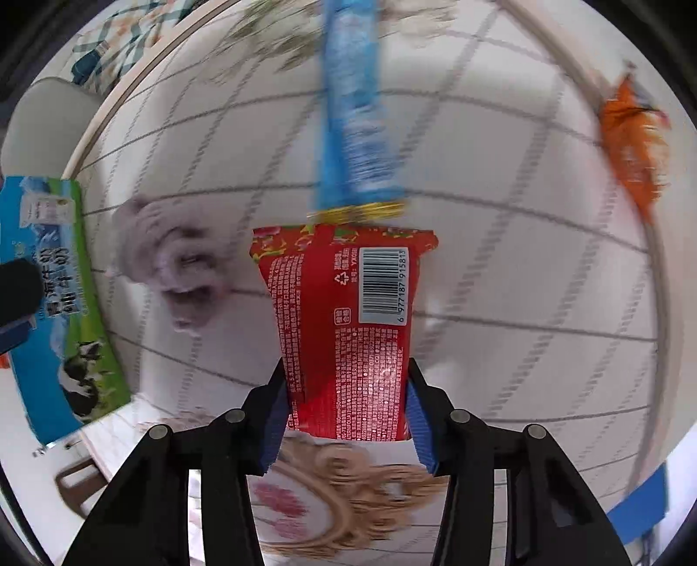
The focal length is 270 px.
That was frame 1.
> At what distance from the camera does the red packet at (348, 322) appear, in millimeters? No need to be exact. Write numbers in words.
One hundred two millimetres
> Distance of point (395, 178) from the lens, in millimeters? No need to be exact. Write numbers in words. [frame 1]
One hundred nineteen millimetres
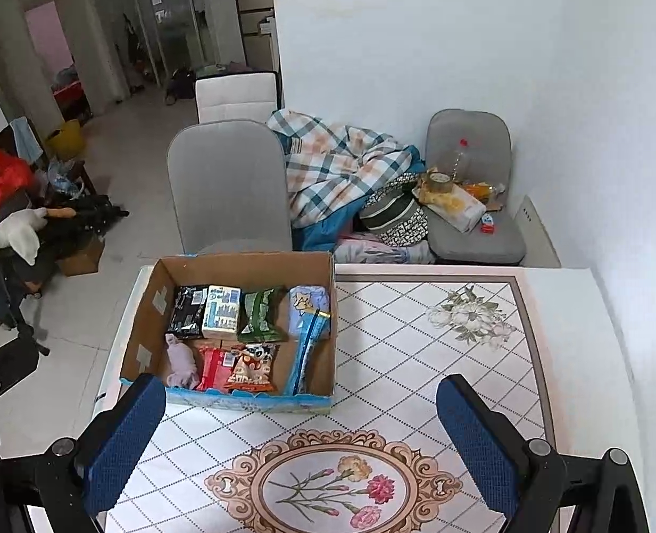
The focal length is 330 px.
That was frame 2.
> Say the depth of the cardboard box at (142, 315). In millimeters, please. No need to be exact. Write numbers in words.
Four hundred ninety-three millimetres
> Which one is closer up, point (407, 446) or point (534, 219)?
Point (407, 446)
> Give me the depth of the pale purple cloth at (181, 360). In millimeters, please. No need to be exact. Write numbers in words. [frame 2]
Four hundred eighty-nine millimetres
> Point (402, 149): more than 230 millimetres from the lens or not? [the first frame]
No
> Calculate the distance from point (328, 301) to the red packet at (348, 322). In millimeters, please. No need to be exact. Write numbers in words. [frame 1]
Eleven millimetres
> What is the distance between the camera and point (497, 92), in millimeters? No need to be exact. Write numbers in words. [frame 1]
Ninety-eight millimetres
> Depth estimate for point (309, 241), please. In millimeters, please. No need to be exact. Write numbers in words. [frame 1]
One hundred thirteen millimetres
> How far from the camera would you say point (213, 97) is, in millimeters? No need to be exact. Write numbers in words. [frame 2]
One thousand two hundred sixty-nine millimetres
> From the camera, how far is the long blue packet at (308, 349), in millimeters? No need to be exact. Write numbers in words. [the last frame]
Five hundred millimetres
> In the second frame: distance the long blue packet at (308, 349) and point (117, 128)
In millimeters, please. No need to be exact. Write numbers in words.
Three thousand six hundred thirty millimetres
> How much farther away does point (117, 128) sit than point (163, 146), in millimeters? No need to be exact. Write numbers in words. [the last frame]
Three hundred ninety-six millimetres
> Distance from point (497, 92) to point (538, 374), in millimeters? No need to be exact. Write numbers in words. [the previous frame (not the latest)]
One hundred sixty millimetres
